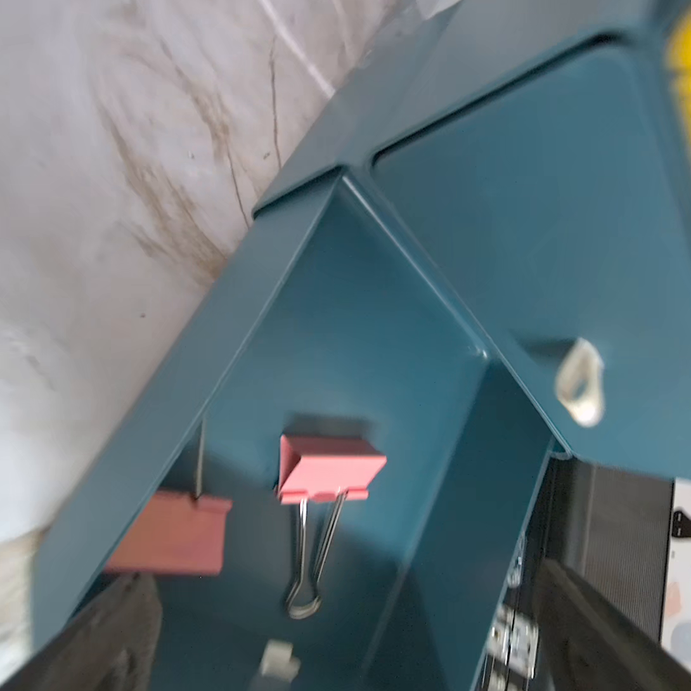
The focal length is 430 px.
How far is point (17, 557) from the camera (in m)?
0.14
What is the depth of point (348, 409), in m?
0.22
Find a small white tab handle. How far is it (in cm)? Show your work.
Location: (580, 371)
Edge pixels: (577, 339), (580, 425)
Size in the image = √((580 − 577)² + (425 − 339)²) = 86 px
True size ≈ 2.6 cm
Distance from the camera = focal length × true size ÷ size in the image = 430 × 2.6 ÷ 86 = 13.0 cm
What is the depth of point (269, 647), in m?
0.19
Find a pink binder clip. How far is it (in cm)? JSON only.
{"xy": [326, 469], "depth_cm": 19.1}
